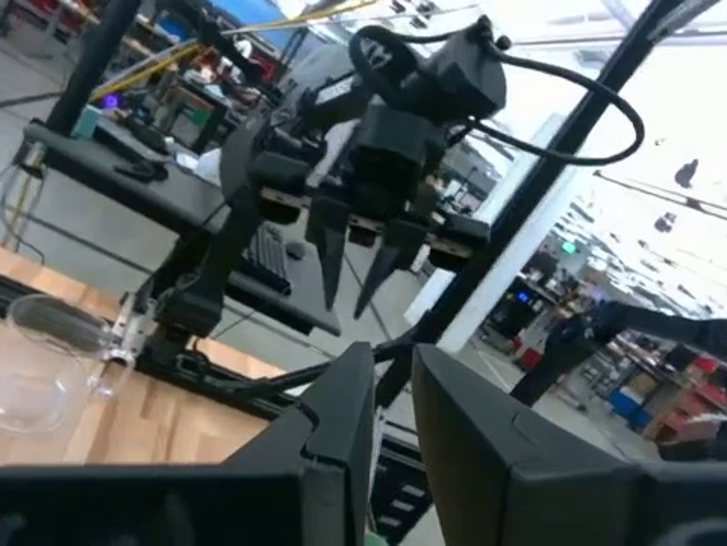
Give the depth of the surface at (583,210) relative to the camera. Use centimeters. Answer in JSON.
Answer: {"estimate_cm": 454.6}
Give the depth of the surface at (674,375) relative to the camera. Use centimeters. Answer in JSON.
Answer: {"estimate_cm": 420.4}
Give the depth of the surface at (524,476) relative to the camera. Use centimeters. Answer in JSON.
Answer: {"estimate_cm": 5.5}
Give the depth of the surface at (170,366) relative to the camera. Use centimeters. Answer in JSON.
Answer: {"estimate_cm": 74.9}
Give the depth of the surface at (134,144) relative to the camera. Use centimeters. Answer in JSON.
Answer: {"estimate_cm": 108.6}
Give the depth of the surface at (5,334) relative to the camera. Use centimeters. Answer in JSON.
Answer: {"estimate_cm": 43.4}
